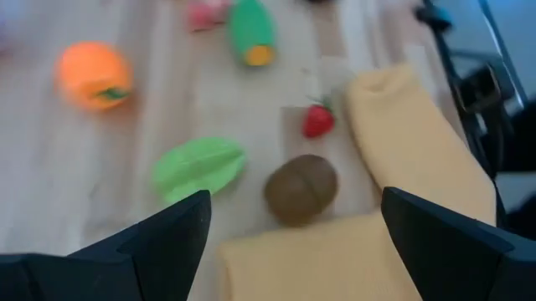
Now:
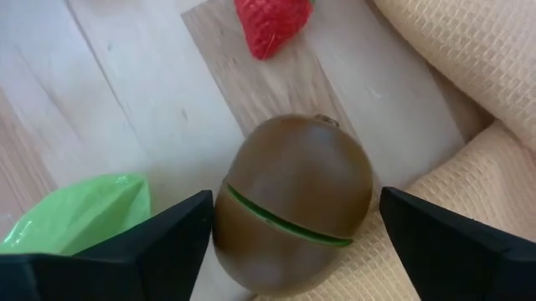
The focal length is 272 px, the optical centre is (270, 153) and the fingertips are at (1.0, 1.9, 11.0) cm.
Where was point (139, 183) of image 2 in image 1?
[238, 151]
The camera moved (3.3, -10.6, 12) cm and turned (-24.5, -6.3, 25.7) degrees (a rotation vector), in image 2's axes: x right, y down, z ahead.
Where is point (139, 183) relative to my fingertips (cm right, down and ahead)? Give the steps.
In image 1: (238, 151)
Lens distortion: small
Corrected for the turn = (238, 151) rotated by (24.5, 6.3, -25.7) degrees = (241, 40)
Disparity in y = 40 − 183 = -143 px
Pixels from centre = 40 − 153 = -113 px
Depth = (focal length × move down − pixels from centre × move ahead) / disparity = (272 × (-10.6) − (-113) × 12) / (-143) = (-2883.2 − (-1356)) / (-143) = -1527.2 / (-143) = 10.7 cm
Right of the camera = (x − centre x) × depth / focal length = (139 − 270) × 10.7 / 272 = -5.2 cm
Down from the camera = (y − centre y) × depth / focal length = (183 − 153) × 10.7 / 272 = 1.2 cm
Offset = (right, down, depth) − fingertips = (-5.2, 1.2, 10.7) − (1.0, 1.9, 11.0) = (-6.2, -0.7, -0.3) cm
Between the fingers? no
